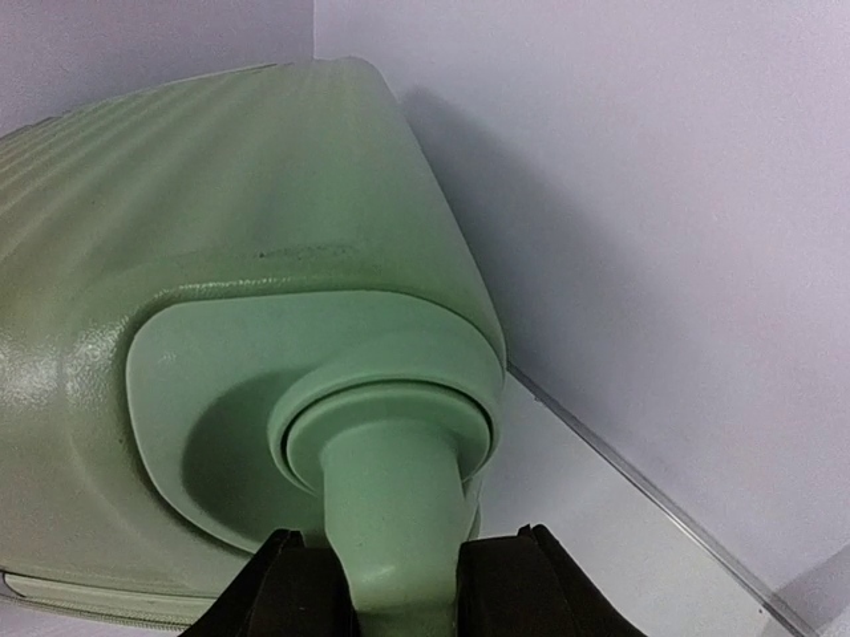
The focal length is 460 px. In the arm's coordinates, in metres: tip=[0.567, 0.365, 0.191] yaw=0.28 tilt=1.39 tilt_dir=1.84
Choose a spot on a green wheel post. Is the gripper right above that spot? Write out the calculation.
Green wheel post: at (391, 504)
Spot straight below the gripper: (412, 551)
Error right in the picture: about -0.006 m
Error up in the picture: about -0.005 m (as if seen from straight overhead; perspective puts the point's pixel above the landing spot)
Picture right, in the arm's axes = (cos(yaw), sin(yaw)) = (cos(0.28), sin(0.28)) = (0.961, 0.276)
Picture up, in the arm's axes = (-sin(yaw), cos(yaw)) = (-0.276, 0.961)
Move = error right * picture right + error up * picture up = -0.006 * (0.961, 0.276) + (-0.005) * (-0.276, 0.961) = (-0.004, -0.006) m
Goal = tip + move = (0.567, 0.365) + (-0.004, -0.006) = (0.563, 0.359) m
Length of the move = sqrt((-0.004)^2 + (-0.006)^2) = 0.007 m
Lined up (within 0.02 m)? 0.007 < 0.02, so yes
